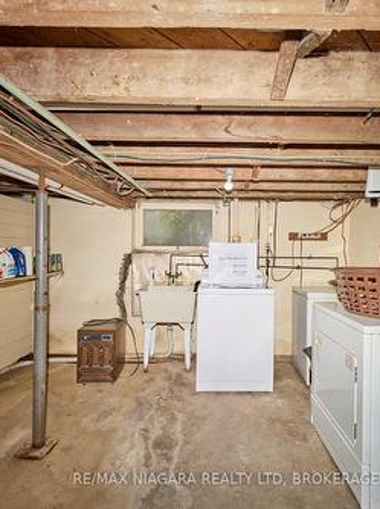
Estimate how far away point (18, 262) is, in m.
3.32
